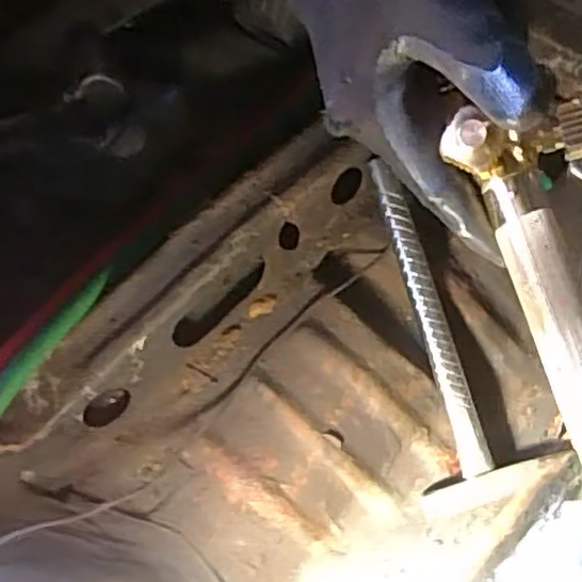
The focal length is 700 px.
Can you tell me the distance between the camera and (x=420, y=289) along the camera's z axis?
53.3 cm

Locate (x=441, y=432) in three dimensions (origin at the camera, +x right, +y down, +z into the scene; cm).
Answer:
(11.9, 11.0, 51.7)

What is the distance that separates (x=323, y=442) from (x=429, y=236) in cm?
19.3

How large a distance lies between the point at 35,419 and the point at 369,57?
34.0 centimetres

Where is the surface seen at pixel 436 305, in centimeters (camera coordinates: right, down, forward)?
(11.6, 1.2, 52.8)

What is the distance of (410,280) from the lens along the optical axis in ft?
1.758

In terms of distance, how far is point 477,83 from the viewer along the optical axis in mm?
253

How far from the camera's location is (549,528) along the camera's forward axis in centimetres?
49.3

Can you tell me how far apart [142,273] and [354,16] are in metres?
0.292

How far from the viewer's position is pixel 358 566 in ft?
1.606

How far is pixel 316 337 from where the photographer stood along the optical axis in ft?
1.739

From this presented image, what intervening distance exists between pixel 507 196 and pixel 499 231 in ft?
0.050

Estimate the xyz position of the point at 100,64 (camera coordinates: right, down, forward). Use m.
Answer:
(-0.158, -0.200, 0.721)

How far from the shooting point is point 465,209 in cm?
30.2

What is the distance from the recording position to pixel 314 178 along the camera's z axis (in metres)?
0.540

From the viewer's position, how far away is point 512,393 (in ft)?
1.750
